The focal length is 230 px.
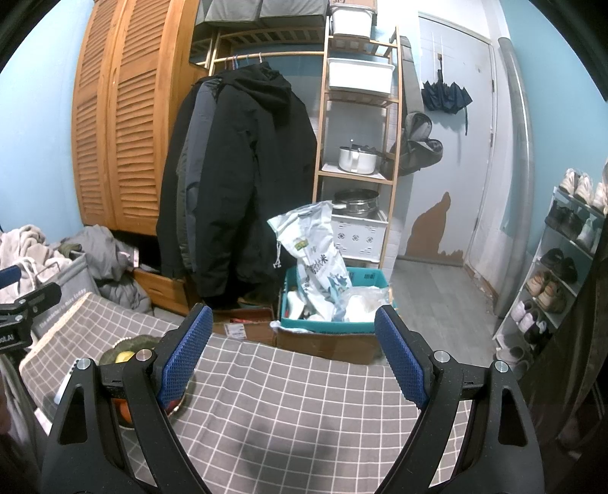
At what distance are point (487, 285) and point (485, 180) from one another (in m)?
0.80

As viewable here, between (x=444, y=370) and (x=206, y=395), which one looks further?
(x=206, y=395)

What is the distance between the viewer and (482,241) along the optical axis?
1403mm

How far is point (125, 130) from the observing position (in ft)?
2.20

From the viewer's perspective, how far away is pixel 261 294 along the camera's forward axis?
1.07m

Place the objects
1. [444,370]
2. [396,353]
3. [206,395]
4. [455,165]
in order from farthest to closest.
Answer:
[455,165] > [206,395] > [396,353] > [444,370]

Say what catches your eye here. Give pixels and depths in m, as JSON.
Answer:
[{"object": "bowl", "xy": [125, 344], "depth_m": 0.407}]

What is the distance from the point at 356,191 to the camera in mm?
1007

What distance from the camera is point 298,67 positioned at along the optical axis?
0.89 metres

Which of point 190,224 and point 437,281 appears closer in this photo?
point 190,224

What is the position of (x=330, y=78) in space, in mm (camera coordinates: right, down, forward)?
(122, -559, 630)

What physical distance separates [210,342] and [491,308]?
5.518 feet

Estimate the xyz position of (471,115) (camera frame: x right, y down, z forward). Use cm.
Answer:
(127.9, -94.2, 113.6)

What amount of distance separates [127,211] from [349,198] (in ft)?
3.18

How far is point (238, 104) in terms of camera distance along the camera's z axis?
1.966 feet

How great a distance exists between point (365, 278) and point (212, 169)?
0.65 metres

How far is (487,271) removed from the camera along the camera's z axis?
4.417 feet

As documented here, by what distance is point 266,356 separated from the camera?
1.536 feet
